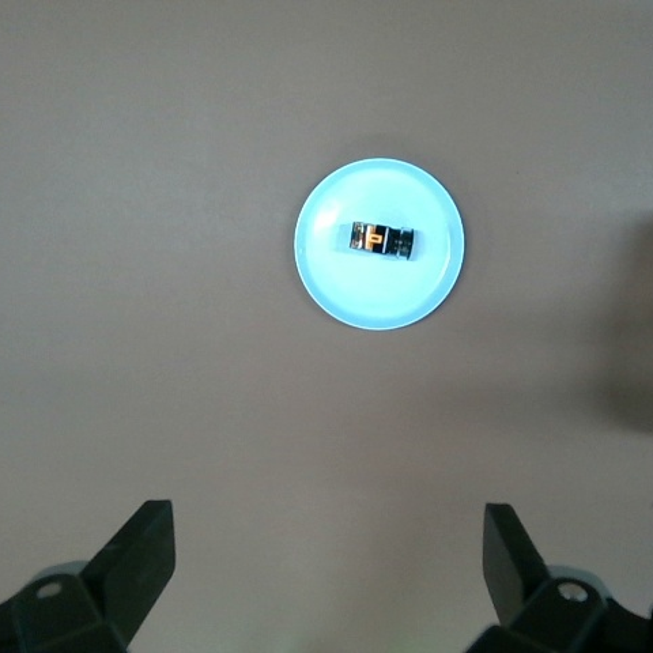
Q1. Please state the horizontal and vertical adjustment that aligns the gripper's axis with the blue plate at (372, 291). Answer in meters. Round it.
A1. right: 0.02 meters and up: 0.07 meters

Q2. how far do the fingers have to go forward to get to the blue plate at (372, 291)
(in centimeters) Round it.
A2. 44 centimeters

